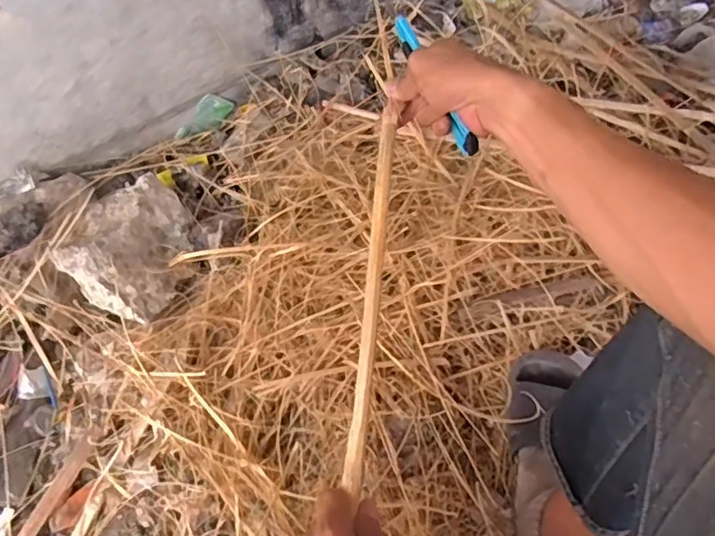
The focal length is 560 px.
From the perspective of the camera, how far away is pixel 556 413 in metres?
0.637

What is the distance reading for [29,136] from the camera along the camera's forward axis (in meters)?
0.909

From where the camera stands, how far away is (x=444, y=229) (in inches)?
35.74

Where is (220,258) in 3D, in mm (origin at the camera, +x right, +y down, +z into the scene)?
(-222, -15, 901)

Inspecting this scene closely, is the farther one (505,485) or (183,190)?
(183,190)

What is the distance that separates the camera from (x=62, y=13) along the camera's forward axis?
803 mm

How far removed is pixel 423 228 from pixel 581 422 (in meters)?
0.402

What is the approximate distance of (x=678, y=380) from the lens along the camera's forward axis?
0.438 metres

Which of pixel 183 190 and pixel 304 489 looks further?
pixel 183 190

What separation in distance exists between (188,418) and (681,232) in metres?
0.654

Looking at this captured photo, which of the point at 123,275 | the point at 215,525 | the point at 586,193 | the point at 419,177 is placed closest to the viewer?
the point at 586,193

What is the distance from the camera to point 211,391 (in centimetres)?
80.5

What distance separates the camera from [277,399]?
80.0 centimetres

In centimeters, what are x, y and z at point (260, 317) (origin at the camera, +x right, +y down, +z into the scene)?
(-15.0, 7.7, 85.9)

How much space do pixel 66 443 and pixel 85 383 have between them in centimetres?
9.2

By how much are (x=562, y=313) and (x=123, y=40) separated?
31.41 inches

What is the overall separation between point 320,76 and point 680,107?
0.644 m

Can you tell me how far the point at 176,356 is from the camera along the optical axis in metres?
0.824

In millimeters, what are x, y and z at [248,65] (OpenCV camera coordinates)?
(-203, -374, 1041)

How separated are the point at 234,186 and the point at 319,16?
36.4cm

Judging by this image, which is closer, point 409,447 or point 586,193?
point 586,193

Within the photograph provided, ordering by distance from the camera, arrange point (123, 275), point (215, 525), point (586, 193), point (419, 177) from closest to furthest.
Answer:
point (586, 193) < point (215, 525) < point (123, 275) < point (419, 177)

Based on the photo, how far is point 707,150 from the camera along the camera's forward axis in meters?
0.962
